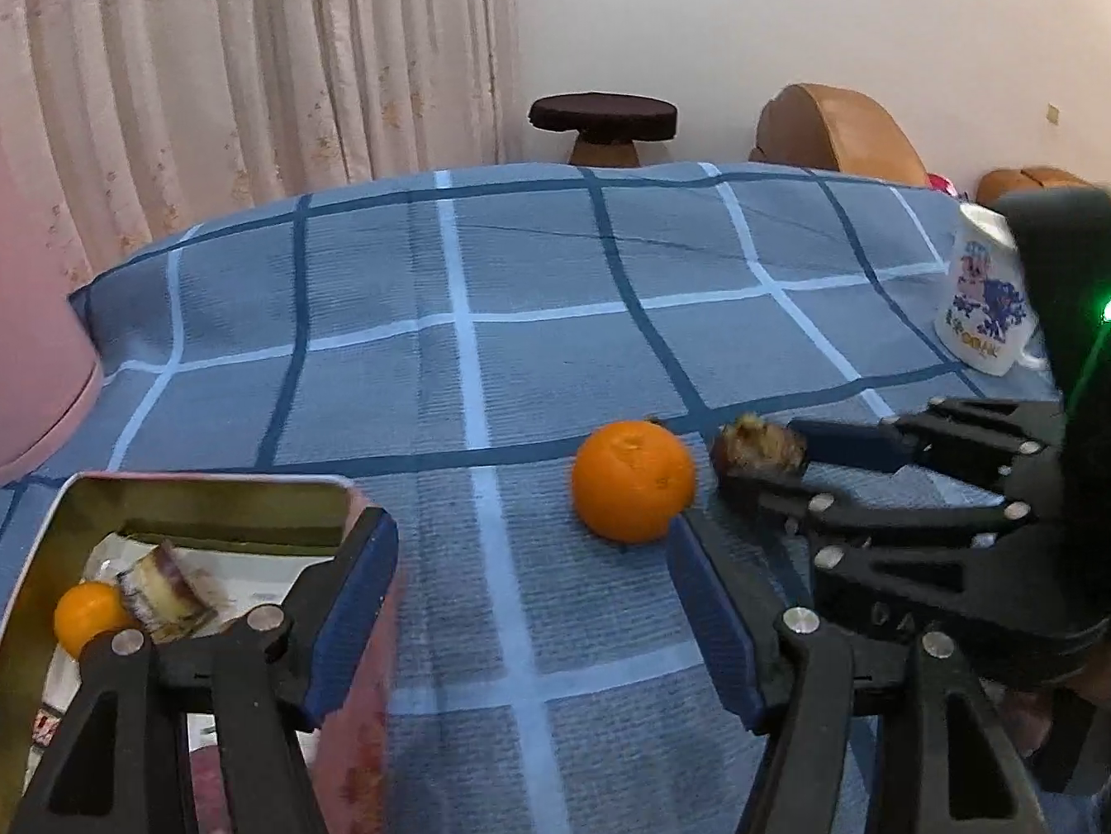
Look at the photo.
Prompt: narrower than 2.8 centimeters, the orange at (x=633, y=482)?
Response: no

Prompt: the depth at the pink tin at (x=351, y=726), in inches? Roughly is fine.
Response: The depth is 4 inches.

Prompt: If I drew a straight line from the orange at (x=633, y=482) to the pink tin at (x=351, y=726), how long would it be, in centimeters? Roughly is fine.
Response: 12 centimeters or so.

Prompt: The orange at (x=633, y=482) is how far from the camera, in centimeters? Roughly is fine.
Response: Close to 17 centimeters.

